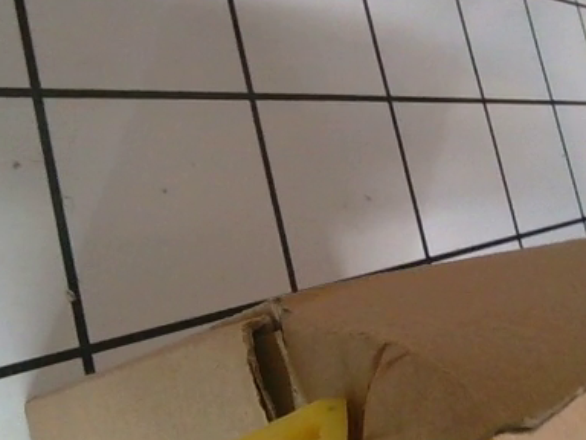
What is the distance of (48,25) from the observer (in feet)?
0.82

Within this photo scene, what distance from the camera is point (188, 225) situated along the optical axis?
26.7 centimetres

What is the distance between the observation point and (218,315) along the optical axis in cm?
26.6

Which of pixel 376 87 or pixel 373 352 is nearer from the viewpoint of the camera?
pixel 373 352

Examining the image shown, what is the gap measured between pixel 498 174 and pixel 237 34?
21.3 cm

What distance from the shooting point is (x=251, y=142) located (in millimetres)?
296

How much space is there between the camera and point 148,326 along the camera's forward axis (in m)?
0.25

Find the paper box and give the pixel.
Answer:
[502, 332]

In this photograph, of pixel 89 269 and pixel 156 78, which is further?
pixel 156 78

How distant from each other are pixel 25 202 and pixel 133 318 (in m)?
0.06

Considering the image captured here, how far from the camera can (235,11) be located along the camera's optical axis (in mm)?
306

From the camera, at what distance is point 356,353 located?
86 mm

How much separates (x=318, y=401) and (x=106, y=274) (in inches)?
6.64

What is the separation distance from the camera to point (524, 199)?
428mm

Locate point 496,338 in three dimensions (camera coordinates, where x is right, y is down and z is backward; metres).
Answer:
(0.030, 0.018, -0.087)

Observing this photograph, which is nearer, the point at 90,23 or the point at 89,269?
the point at 89,269

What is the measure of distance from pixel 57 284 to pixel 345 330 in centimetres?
17.0

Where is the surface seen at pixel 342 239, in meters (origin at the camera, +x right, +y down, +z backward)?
(0.027, 0.010, -0.317)
